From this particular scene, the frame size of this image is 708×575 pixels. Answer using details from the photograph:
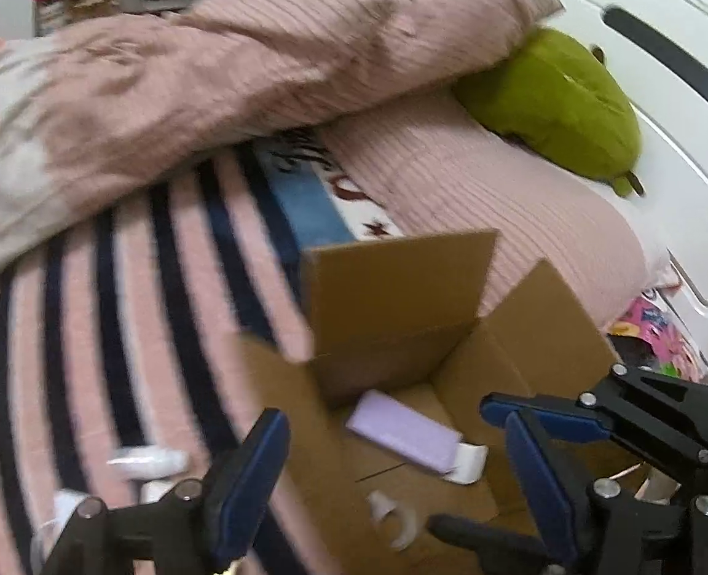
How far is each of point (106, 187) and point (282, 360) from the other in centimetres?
30.8

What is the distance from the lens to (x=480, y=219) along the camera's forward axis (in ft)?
1.321

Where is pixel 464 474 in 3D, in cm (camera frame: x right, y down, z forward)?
(8.6, 14.9, 26.5)

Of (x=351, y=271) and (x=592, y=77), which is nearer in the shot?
(x=351, y=271)

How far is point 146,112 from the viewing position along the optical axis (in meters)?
0.318

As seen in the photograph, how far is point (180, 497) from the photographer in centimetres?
7.5

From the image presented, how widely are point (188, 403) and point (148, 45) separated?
1.270ft

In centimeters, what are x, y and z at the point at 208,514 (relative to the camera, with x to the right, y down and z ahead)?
(-3.6, 5.1, 7.1)

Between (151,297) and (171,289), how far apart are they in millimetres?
22

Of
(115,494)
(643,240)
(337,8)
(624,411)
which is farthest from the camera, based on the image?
(643,240)

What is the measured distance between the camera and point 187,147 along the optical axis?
0.356 metres

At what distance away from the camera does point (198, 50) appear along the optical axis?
332 millimetres

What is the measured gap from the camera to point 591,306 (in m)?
0.356

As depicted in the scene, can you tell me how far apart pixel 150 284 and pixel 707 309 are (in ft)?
2.636

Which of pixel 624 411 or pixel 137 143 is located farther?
pixel 137 143

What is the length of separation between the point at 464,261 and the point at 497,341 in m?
0.069

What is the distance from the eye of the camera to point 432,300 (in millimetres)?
233

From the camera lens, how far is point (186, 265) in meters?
0.363

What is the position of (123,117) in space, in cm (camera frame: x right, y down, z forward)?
(-24.3, -17.8, 30.9)

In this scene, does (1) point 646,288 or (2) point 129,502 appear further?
(1) point 646,288

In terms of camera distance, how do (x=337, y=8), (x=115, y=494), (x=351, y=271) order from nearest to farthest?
(x=351, y=271) < (x=115, y=494) < (x=337, y=8)

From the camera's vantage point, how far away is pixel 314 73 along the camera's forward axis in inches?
14.36

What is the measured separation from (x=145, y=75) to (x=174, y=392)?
33.2cm
